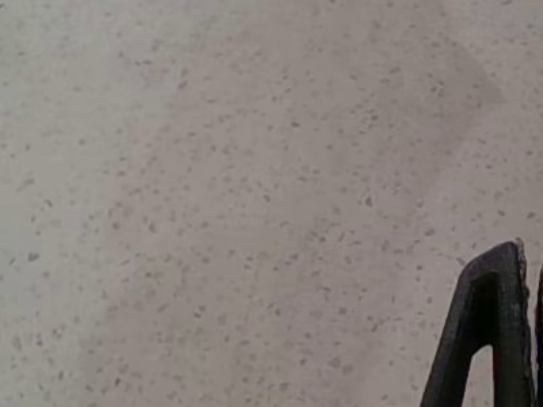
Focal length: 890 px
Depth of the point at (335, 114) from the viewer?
40.9 cm.
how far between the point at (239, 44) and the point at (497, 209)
15.6 cm.
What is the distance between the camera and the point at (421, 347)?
33.1 cm.
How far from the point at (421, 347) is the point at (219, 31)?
20.0 cm.
